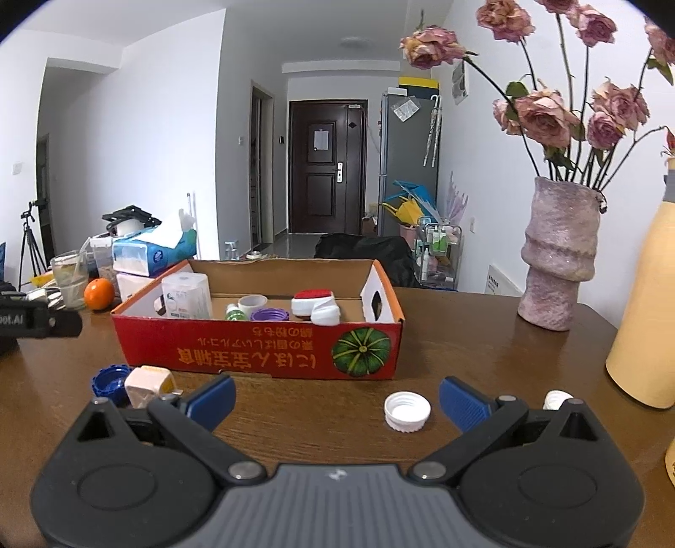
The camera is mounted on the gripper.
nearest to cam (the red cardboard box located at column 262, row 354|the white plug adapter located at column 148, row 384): the white plug adapter
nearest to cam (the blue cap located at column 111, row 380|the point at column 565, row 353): the blue cap located at column 111, row 380
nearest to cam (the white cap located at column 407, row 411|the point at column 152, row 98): the white cap located at column 407, row 411
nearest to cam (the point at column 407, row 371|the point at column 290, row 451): the point at column 290, row 451
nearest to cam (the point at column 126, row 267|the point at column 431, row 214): the point at column 126, row 267
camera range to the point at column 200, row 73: 2053 mm
